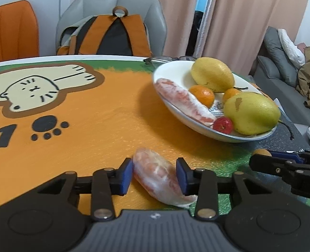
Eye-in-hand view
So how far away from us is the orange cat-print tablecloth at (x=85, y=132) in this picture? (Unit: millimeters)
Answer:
Roughly 202 mm.
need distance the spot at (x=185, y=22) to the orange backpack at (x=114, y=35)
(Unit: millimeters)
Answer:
Roughly 997 mm.
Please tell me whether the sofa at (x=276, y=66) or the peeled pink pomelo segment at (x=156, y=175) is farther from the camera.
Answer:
The sofa.
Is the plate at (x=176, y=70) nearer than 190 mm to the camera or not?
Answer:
No.
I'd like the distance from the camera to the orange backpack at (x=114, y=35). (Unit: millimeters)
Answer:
Roughly 570 mm.
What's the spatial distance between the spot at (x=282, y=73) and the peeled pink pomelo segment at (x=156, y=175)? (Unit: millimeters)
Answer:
Roughly 2014 mm.
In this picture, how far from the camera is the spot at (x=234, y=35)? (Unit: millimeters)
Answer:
Roughly 1423 mm.
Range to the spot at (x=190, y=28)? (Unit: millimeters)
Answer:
Roughly 1361 mm.
